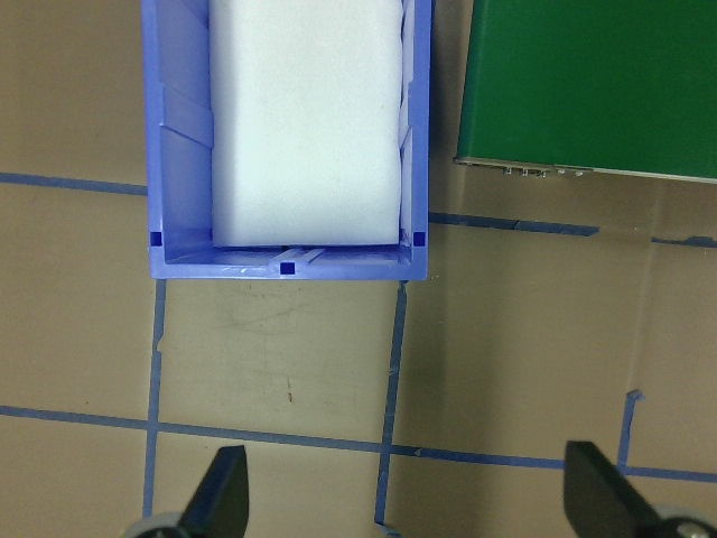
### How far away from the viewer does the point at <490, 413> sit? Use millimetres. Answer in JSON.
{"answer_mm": 524}

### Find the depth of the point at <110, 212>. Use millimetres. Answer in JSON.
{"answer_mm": 510}

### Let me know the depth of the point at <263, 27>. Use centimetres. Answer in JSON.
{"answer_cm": 45.7}

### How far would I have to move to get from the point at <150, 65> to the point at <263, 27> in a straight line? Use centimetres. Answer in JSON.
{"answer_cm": 13.4}

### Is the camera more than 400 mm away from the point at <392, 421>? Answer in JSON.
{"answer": true}

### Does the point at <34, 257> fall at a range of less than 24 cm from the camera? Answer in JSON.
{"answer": false}

